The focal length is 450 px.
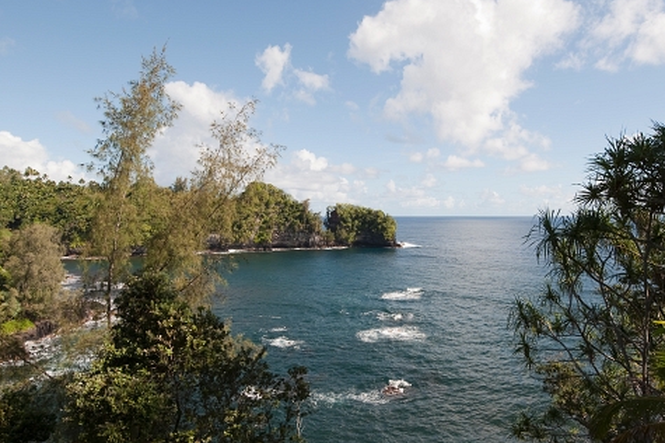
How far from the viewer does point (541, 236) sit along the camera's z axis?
28.4 ft

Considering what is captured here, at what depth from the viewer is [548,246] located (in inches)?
326

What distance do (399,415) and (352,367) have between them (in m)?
5.32

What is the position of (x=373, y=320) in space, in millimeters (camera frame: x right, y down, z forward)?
(3124, 7451, 33414)

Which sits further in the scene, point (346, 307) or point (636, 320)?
point (346, 307)

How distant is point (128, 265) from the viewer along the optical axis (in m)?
11.8

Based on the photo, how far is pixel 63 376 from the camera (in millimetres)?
10681

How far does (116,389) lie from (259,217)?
224 feet

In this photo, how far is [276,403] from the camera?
912 centimetres

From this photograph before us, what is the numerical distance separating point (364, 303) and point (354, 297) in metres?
2.59

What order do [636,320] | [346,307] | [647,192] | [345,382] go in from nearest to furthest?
[647,192] → [636,320] → [345,382] → [346,307]

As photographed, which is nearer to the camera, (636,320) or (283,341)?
(636,320)

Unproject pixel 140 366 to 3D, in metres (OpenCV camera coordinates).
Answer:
(-3.57, 2.73, 8.69)

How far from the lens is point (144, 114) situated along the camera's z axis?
11.3 meters

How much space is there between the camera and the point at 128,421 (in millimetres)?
7740

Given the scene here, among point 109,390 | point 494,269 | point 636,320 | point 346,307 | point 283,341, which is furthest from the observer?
point 494,269

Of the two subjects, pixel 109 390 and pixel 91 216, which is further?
pixel 91 216

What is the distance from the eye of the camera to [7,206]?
72978 millimetres

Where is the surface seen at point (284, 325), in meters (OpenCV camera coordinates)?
(-3.29, 7.45, 32.11)

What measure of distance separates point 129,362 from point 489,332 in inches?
985

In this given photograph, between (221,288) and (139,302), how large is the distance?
38.5 meters

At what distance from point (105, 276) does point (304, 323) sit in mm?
21755

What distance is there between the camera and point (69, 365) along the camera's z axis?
1086 cm
